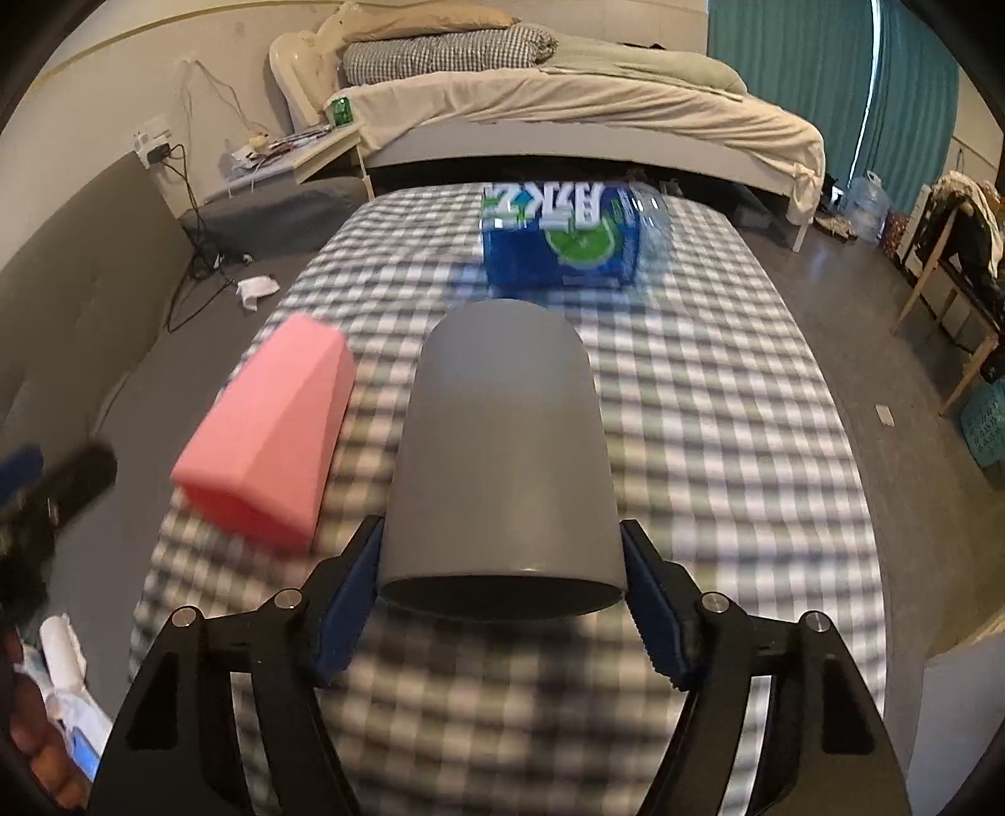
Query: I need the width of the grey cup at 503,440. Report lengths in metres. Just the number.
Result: 0.061
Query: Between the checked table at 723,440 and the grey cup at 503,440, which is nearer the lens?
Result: grey cup
